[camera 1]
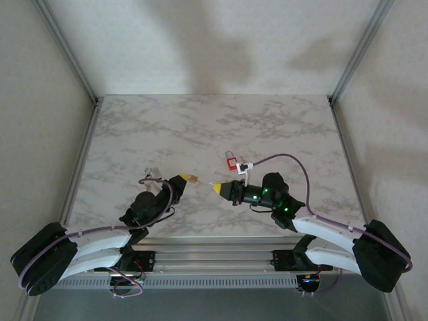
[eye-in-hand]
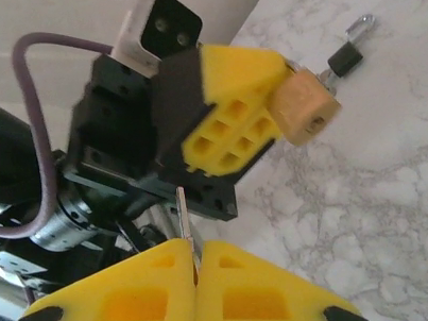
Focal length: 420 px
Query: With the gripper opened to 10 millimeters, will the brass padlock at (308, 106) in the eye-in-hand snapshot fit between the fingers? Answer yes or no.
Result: No.
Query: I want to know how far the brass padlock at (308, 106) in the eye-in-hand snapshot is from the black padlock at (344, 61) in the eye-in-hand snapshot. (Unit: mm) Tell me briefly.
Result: Roughly 250 millimeters.
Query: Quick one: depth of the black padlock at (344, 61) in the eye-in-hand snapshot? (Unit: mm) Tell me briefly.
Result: About 386 millimeters.
